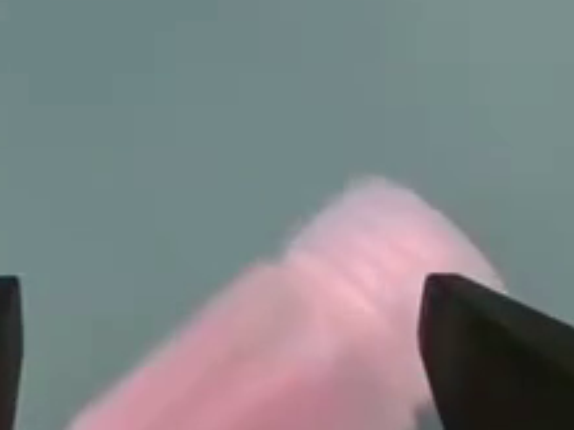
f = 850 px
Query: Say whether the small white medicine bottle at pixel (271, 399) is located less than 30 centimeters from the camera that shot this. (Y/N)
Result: Y
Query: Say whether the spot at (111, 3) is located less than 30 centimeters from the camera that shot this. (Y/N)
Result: Y
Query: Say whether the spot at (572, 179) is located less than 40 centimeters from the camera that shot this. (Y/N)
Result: Y
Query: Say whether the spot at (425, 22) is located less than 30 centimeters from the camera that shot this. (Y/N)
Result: Y
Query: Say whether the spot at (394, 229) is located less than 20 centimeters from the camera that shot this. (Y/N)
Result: Y
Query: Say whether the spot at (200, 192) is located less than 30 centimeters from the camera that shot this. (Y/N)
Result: Y
